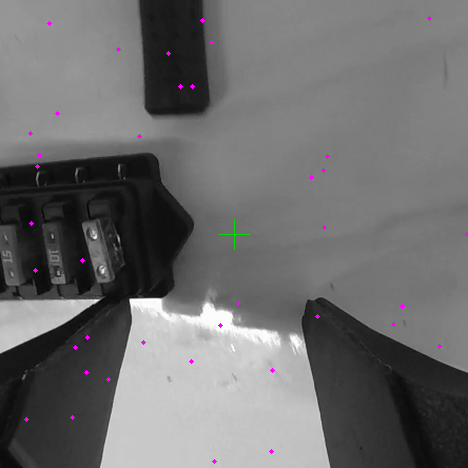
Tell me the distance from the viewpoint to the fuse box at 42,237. 135 mm
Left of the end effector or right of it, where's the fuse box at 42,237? Left
